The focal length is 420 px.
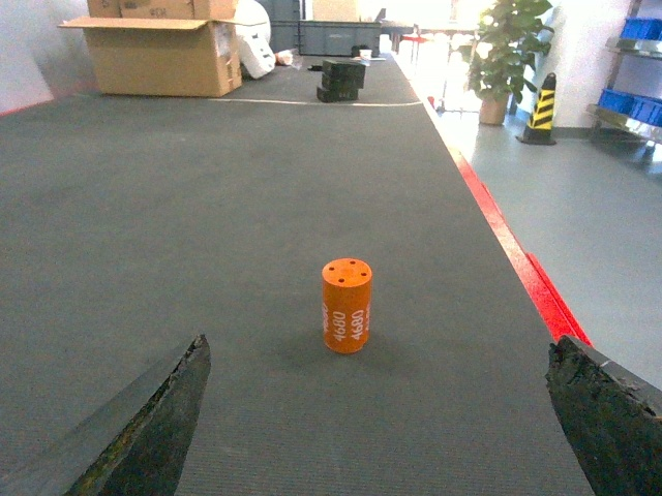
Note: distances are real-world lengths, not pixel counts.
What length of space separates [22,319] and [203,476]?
287 mm

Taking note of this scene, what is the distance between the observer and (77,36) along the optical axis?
62.05 inches

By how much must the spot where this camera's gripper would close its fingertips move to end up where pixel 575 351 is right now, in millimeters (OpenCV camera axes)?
(44, -2, -10)

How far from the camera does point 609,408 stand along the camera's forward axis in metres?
0.079

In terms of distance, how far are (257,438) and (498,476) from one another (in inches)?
6.94

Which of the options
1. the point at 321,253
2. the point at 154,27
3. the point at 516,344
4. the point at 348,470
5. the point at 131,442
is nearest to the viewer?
the point at 131,442

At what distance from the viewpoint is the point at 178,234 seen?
0.602 metres

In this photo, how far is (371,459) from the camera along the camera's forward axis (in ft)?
0.985

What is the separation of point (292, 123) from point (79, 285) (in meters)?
0.827

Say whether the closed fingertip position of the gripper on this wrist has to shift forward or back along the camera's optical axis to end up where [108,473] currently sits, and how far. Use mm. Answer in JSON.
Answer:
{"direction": "back", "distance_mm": 39}

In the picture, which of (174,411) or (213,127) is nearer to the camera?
(174,411)

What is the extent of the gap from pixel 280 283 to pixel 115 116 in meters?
1.063

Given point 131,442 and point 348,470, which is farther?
point 348,470

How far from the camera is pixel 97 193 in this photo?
726 mm

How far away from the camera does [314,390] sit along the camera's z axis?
35.4 centimetres

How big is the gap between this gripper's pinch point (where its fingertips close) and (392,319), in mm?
341

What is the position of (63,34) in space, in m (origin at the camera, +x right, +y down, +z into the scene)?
(-0.996, -0.817, 1.507)

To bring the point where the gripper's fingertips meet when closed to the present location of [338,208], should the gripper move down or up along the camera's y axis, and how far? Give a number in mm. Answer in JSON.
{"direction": "up", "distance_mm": 105}

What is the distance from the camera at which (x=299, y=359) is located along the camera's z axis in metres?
0.385

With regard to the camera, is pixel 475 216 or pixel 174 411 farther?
pixel 475 216

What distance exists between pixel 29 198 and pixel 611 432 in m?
0.861

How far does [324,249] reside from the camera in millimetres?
566

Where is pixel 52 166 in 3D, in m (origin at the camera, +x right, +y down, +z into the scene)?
(-0.585, -0.188, 0.849)

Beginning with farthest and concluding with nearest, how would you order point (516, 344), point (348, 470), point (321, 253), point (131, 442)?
point (321, 253) > point (516, 344) > point (348, 470) > point (131, 442)

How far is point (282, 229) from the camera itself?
2.022ft

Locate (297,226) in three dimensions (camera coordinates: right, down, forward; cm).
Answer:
(-6.0, -4.7, 62.8)

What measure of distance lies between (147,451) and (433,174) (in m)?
0.828
